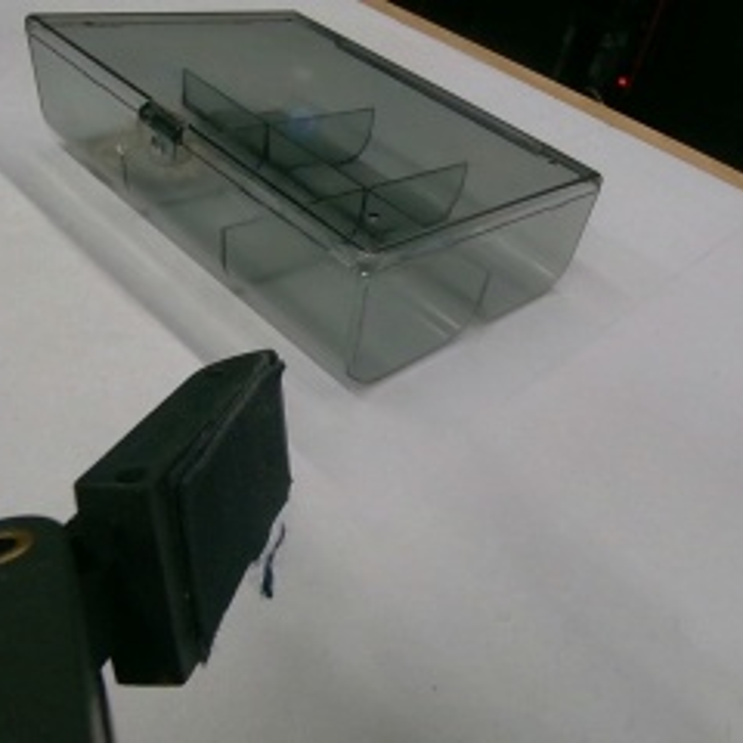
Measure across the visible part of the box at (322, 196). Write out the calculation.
Real size ≈ 19.9 cm
Opposite edges: (29, 39), (520, 302)
Size in the image = √((520 - 29)² + (302 - 39)²) = 557 px
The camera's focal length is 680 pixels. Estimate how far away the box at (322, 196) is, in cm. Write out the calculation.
Depth = focal length × real size / size in the image = 680 × 19.9 / 557 = 24.3 cm
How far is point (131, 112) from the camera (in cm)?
21.3
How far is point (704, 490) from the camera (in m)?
0.208
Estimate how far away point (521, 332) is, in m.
0.248
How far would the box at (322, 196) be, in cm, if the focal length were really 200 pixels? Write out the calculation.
Depth = focal length × real size / size in the image = 200 × 19.9 / 557 = 7.1 cm
